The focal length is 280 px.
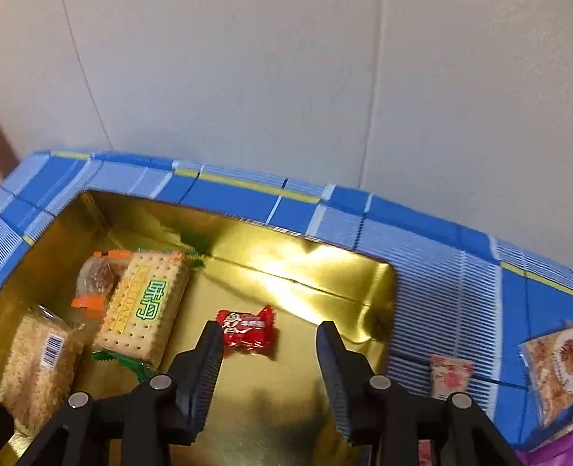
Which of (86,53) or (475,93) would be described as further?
(86,53)

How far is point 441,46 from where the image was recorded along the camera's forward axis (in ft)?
0.54

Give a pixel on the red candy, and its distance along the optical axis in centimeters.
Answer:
(248,327), 16.2 centimeters

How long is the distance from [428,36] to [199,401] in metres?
0.26

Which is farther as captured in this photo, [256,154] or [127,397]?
[256,154]

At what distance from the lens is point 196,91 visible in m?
0.27

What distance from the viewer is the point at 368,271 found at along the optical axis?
0.16 m

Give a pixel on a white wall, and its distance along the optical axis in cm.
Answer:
(276,69), 23.2 cm

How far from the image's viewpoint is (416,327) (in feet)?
0.57

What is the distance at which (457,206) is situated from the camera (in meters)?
0.26

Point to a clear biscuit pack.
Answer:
[561, 364]

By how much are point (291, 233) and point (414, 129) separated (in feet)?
0.53

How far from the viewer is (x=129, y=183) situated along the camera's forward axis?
0.961 ft

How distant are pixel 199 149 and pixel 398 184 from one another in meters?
0.24

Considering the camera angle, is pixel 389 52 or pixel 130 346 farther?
pixel 389 52

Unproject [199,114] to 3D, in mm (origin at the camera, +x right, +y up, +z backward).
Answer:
(-98, 138, -295)

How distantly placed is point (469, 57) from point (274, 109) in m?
0.19

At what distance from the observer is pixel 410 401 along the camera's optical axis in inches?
2.57

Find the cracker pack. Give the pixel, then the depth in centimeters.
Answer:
(146,304), 17.0 centimeters

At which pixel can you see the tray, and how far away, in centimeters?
[276, 438], 13.2 centimeters

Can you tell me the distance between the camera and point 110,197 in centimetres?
21.0

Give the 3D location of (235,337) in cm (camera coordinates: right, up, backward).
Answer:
(-3.0, -6.3, -16.1)
